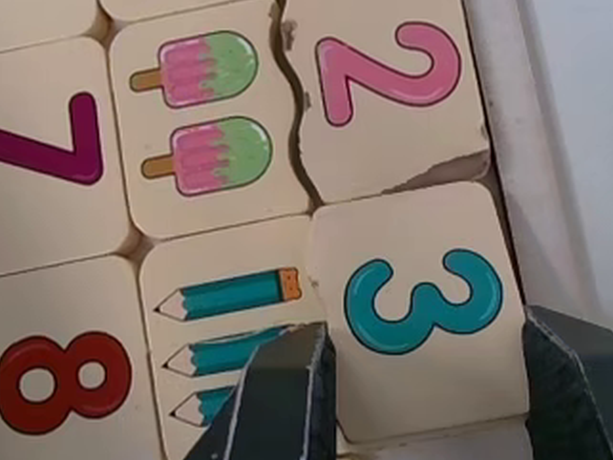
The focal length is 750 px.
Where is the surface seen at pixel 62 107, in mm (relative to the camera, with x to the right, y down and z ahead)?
(-40, -20, 129)

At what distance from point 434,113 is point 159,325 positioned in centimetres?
5.4

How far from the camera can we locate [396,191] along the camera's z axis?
0.118 meters

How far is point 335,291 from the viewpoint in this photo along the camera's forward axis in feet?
0.349

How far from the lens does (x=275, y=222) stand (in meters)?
0.120

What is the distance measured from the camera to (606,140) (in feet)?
0.399

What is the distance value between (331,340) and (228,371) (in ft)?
0.068

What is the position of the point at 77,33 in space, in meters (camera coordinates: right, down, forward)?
(-0.038, -0.033, 0.133)

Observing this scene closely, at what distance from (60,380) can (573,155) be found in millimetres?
90

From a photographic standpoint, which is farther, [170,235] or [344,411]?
[170,235]

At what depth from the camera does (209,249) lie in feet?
0.396

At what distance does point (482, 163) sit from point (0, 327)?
0.264 ft

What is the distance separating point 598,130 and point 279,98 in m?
0.052

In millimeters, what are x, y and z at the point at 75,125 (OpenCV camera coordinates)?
(-38, -17, 128)

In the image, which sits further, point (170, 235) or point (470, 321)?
point (170, 235)

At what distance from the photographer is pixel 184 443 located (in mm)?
115

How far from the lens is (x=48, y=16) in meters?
0.135

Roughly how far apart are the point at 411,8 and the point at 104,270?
6.5cm

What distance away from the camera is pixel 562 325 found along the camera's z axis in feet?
0.304

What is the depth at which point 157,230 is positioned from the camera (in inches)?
4.83
